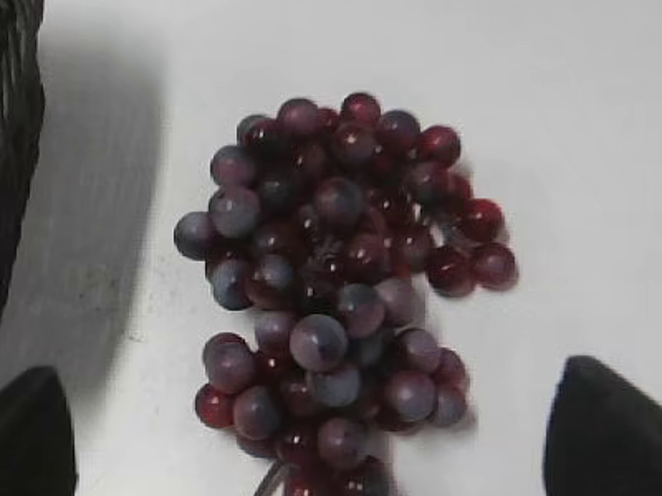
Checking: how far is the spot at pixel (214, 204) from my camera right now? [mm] 280 millimetres
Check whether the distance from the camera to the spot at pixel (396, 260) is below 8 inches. No
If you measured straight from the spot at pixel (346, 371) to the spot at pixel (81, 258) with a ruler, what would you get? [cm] 13.1 centimetres
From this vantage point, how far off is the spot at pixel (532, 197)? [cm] 33.9 centimetres
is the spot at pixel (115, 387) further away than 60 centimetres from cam No
